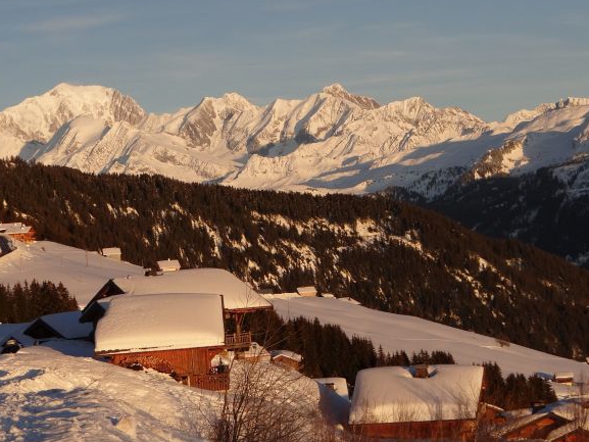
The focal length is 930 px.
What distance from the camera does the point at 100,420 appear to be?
2061cm

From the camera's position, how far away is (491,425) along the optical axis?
5539cm

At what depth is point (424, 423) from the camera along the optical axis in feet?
185

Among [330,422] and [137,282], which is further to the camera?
[137,282]

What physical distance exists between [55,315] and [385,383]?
24.1 m

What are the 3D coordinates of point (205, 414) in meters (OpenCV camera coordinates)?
(-2.95, 6.45, 30.72)

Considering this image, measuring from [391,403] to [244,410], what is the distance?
29.9 metres

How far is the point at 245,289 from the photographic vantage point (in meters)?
63.9

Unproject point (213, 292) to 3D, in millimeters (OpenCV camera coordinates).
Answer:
(-5479, 4863, 63010)

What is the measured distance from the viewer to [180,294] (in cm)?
5223

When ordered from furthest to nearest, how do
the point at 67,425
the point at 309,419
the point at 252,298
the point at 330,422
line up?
1. the point at 252,298
2. the point at 330,422
3. the point at 309,419
4. the point at 67,425

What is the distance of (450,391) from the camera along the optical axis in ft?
191

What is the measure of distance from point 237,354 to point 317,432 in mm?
11503

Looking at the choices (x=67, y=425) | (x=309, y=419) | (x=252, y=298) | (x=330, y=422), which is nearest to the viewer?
(x=67, y=425)

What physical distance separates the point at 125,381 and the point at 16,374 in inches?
141

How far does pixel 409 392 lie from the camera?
57867mm

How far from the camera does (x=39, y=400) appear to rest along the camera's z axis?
23175 millimetres

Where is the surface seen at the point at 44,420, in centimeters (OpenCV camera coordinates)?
(-551, 439, 2033)

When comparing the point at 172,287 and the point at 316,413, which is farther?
the point at 172,287

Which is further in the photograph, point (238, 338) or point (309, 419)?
point (238, 338)

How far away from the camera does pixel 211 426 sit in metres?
28.7

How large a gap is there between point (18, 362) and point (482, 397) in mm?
38455

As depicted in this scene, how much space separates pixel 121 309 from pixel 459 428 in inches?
838
